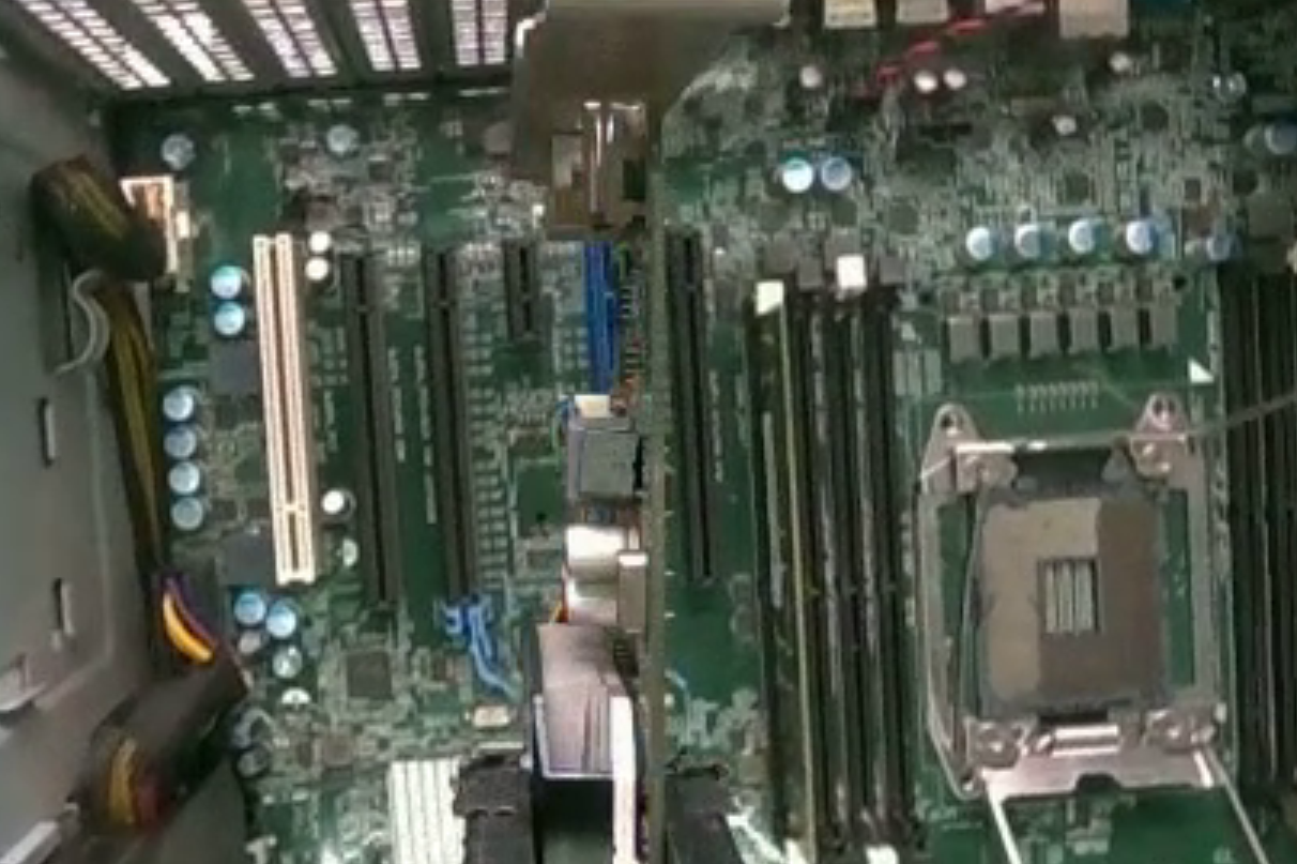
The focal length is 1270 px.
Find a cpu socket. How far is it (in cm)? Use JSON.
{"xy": [1061, 547], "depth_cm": 32.7}
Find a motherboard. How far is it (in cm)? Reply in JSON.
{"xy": [1006, 326], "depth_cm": 32.0}
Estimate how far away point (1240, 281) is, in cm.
32.5
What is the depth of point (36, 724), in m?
0.249
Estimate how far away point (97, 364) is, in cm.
30.0
